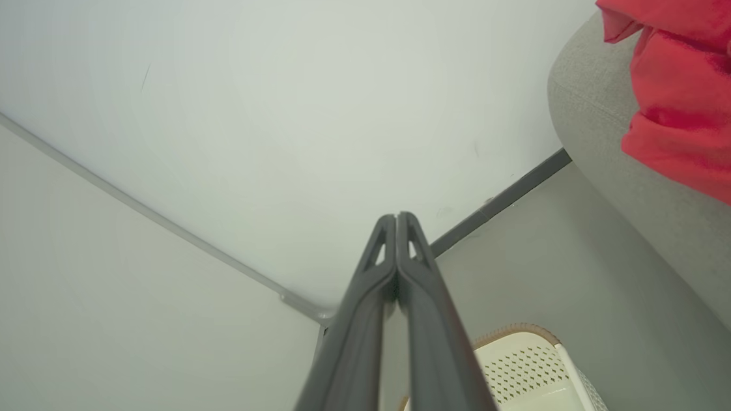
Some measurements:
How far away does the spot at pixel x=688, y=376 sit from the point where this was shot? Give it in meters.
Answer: 0.366 m.
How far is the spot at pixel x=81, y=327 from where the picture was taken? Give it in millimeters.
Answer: 663 mm.
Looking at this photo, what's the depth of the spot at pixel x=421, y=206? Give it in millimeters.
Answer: 875 mm.
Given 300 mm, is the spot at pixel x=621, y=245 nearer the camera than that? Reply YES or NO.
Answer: NO.
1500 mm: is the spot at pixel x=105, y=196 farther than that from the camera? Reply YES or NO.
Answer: NO.
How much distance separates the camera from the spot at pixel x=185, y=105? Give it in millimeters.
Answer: 787 mm.
